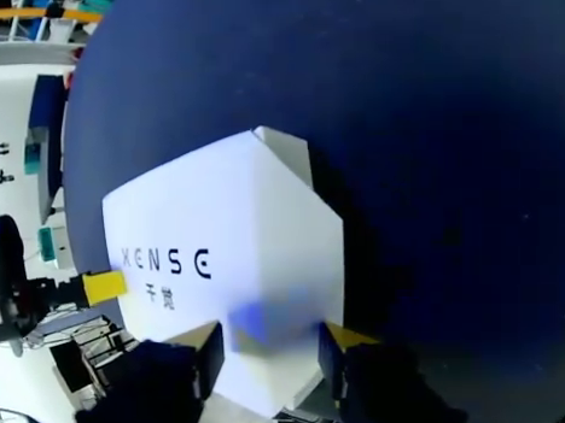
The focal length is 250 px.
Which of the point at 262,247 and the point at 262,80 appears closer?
the point at 262,247

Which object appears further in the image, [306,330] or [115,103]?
[115,103]

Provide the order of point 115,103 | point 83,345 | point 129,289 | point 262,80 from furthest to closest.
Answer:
point 83,345 > point 115,103 > point 129,289 > point 262,80

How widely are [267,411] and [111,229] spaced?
0.197 m

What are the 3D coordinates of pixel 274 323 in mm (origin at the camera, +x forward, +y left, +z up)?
(100, 3, -48)

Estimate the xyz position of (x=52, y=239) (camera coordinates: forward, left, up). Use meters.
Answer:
(1.774, 2.340, -0.239)

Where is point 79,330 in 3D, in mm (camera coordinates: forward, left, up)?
(1337, 1592, -918)

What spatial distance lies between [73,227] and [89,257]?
164 millimetres

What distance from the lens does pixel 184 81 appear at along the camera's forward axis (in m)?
0.186

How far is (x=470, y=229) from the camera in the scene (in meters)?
0.093

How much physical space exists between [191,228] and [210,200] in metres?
0.020

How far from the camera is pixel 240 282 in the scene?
4.03 inches

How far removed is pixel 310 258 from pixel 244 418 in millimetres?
1969

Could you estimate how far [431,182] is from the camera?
0.102 meters

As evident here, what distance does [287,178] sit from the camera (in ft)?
0.324

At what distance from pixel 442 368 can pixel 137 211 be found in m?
0.219

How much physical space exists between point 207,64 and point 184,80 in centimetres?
2.9

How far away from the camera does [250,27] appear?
14.5 cm

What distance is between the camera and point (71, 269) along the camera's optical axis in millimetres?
2113

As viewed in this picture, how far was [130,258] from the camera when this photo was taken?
0.561 feet

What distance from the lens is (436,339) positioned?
0.335ft

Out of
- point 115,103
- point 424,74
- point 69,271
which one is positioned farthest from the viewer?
point 69,271

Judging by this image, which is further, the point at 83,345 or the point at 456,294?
the point at 83,345
